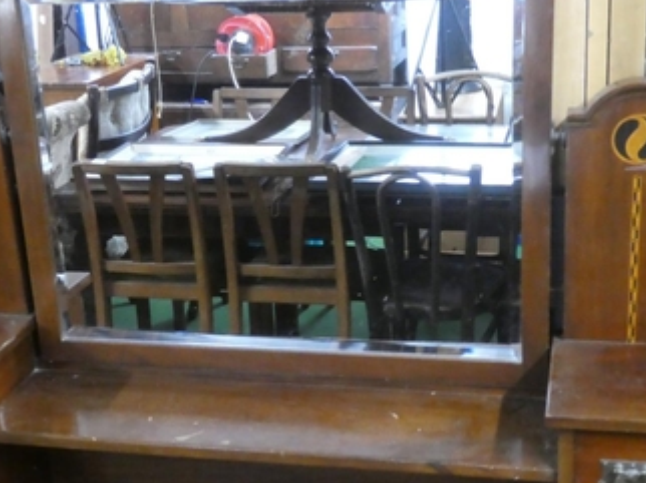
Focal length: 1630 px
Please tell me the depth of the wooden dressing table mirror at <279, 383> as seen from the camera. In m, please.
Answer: Around 2.13 m.
